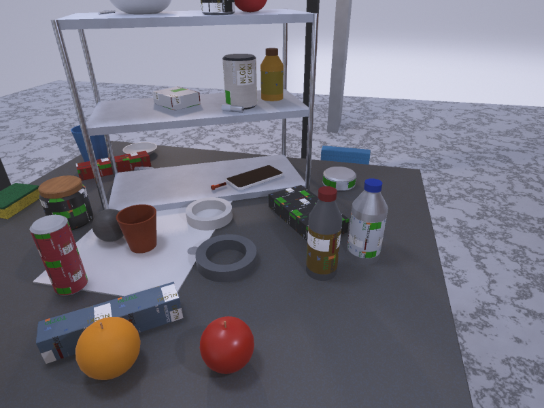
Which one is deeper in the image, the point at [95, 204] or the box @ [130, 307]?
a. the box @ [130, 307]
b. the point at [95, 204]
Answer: b.
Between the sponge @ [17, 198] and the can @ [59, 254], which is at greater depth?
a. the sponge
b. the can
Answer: a.
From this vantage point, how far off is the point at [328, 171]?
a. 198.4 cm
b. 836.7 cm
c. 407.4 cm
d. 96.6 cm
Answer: d.
